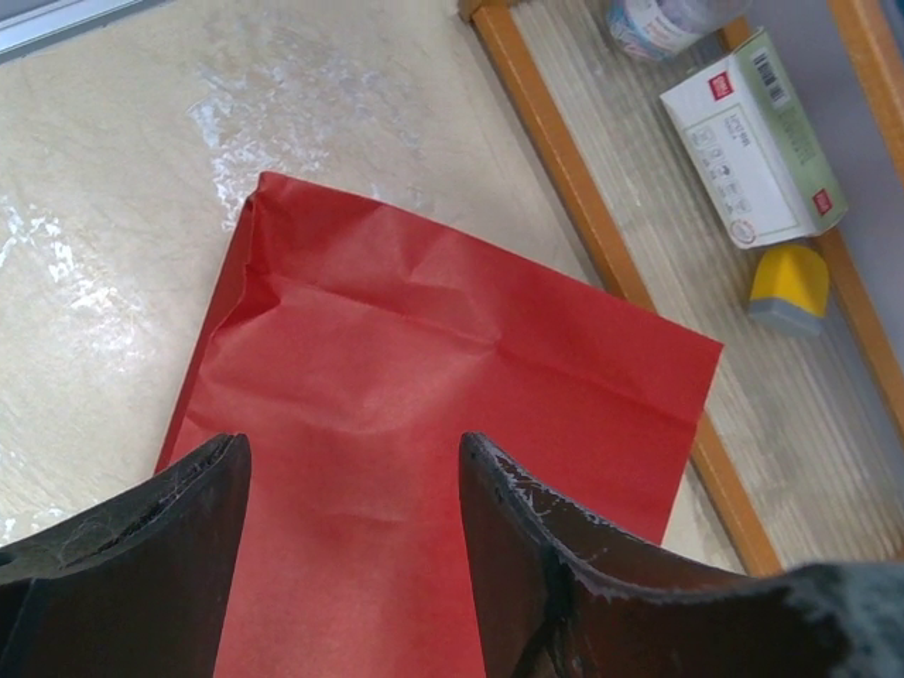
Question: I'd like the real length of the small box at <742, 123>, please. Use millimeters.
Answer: 108 mm.

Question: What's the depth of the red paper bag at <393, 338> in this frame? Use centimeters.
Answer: 24.7 cm.

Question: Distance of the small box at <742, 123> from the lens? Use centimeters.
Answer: 33.7 cm.

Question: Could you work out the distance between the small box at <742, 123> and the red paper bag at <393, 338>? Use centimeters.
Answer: 24.8 cm.

